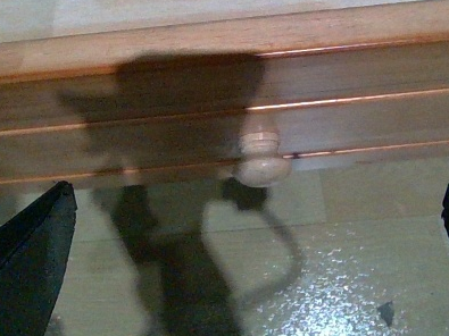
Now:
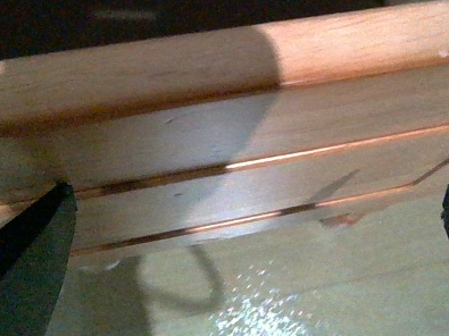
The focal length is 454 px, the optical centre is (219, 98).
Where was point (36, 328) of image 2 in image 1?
on the gripper
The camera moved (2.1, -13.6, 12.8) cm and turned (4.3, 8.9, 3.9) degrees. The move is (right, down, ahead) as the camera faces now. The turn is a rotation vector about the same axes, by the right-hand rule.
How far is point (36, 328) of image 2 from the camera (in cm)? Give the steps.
In image 1: it moves with the camera, so can't triangulate
Depth ≈ 8.3 cm
